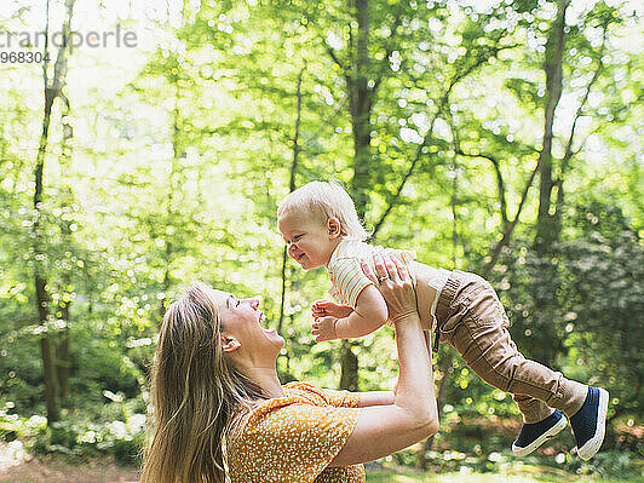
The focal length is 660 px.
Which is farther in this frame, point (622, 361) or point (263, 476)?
point (622, 361)

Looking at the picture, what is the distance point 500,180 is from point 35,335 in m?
5.69

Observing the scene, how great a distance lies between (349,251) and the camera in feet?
6.38

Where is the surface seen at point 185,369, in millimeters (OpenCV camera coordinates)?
(-332, 312, 1603)

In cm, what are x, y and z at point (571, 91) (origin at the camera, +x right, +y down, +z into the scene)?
(327, -196, 859)

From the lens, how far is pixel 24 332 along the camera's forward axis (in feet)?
24.9

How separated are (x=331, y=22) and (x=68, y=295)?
3.90m

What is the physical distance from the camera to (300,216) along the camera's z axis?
6.70 ft

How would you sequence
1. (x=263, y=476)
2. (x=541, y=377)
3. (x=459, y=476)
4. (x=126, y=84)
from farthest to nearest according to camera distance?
(x=126, y=84), (x=459, y=476), (x=541, y=377), (x=263, y=476)

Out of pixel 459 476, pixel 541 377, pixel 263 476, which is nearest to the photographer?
pixel 263 476

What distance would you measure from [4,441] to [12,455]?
384 mm

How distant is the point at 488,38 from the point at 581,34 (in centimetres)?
96

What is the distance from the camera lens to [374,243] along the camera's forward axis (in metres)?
6.69

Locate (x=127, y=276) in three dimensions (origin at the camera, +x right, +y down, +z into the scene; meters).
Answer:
(-2.06, 0.37, 7.00)

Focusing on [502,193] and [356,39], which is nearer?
[356,39]

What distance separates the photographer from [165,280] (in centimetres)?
722

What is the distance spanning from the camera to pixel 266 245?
7143 millimetres

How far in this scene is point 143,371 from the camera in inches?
329

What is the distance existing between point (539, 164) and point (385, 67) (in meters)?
1.74

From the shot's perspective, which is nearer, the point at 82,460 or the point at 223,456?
the point at 223,456

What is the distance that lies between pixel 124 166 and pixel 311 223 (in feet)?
20.0

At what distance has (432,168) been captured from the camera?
6469 millimetres

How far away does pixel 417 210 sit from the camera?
24.3 ft
